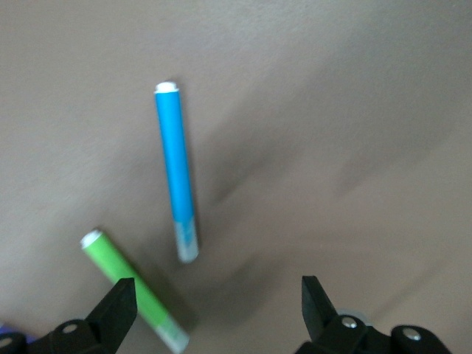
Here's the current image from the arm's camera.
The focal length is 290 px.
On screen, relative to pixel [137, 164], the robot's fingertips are lower.
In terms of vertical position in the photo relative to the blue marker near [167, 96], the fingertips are further down.
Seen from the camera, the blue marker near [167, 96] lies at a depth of 7.2 in.
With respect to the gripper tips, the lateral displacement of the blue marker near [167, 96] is 1.3 in to the left.
